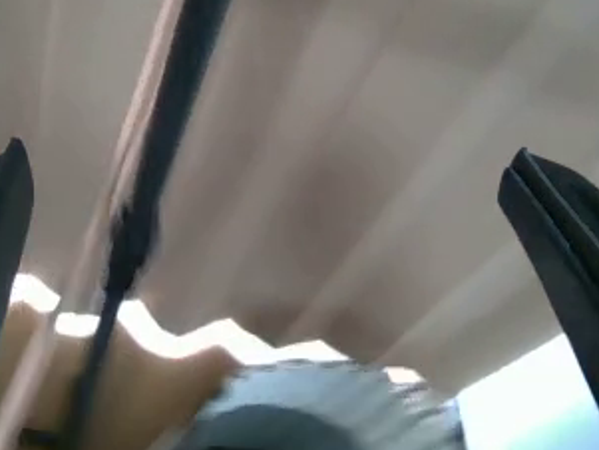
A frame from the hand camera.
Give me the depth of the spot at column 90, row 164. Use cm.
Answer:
Approx. 85.5 cm.
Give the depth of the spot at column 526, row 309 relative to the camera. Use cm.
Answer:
Approx. 111.9 cm.
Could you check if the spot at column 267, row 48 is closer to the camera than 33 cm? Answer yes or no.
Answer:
No.
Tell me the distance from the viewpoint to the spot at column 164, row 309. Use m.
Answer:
Approx. 1.194 m.
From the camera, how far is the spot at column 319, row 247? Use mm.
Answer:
Approx. 1039 mm.
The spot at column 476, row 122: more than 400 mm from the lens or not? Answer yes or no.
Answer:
Yes.
